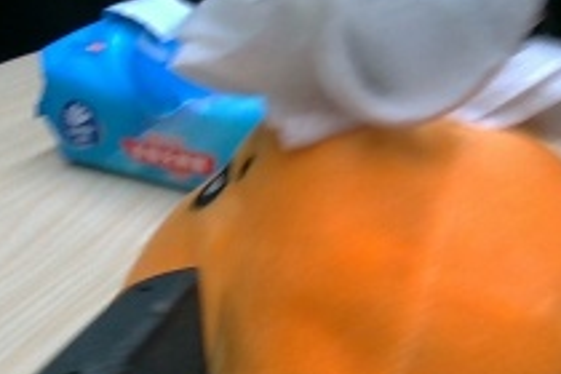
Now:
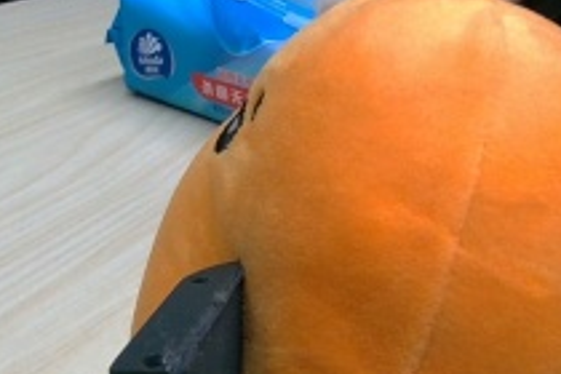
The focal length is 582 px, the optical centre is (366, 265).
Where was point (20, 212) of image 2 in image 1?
out of view
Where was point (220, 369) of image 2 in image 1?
on the gripper
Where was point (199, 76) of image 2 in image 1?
[128, 141]
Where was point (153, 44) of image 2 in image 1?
[81, 113]
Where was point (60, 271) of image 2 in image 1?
out of view
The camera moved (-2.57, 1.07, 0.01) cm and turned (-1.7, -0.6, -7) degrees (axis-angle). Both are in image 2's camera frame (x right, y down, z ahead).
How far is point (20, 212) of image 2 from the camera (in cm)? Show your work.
In image 1: out of view, so can't triangulate
Estimated depth: about 25.5 cm
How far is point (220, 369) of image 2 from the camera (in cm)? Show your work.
In image 1: it moves with the camera, so can't triangulate
Estimated depth: about 7.8 cm
